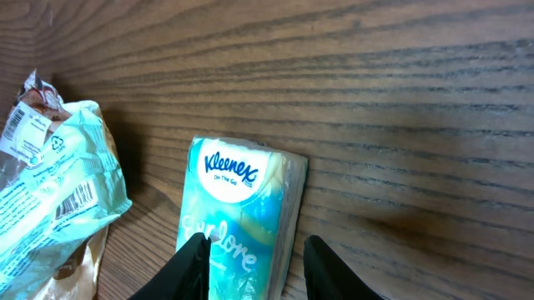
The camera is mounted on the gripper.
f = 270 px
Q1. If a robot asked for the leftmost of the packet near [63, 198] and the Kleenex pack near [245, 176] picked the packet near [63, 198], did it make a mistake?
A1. no

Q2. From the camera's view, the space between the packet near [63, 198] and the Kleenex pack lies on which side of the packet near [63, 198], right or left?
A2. right

